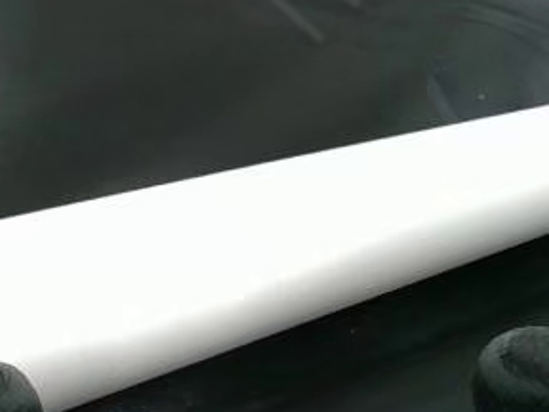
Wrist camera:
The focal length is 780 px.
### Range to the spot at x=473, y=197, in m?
0.15 meters

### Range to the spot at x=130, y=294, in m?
0.12 meters

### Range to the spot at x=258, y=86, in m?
0.21 meters

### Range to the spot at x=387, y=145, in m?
0.16 meters

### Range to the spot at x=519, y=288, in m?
0.18 meters

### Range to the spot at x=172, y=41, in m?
0.22 meters

